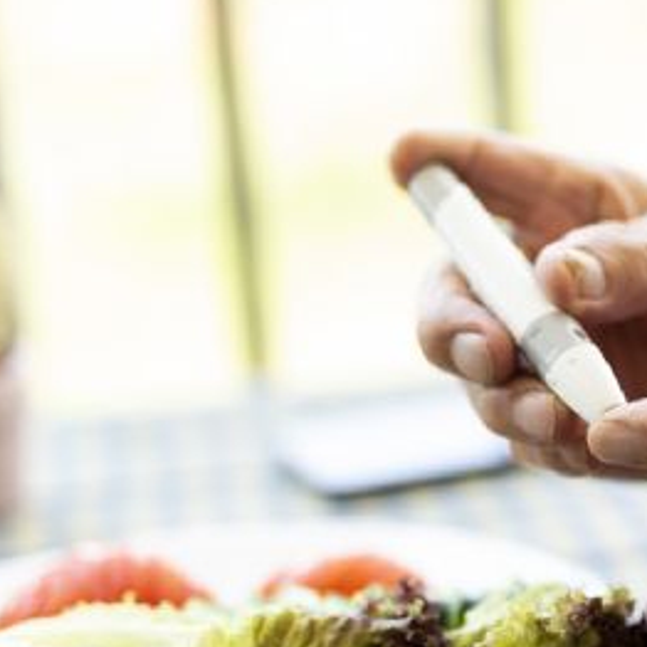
How far away does the white plate near (213, 571) sit from the point where this was shot? Answer: around 88.7 cm
How far away does the sliced red tomato near (100, 586) sit from the point where this was shot? Answer: around 81.9 cm
How far away does the blurred electronic device on table near (386, 443) sit from the point where this was shot? Answer: around 107.3 cm
How far away does the white pen-shaped device near (517, 295) sit from the point where this was shot? Answer: around 79.1 cm
Measure longest side of the white pen-shaped device near (517, 295). Answer: around 9.0 cm
The white pen-shaped device near (517, 295) from the blurred electronic device on table near (386, 443), distance? Answer: around 29.2 cm
Do you know how wide the white pen-shaped device near (517, 295) is? Answer: around 1.7 cm
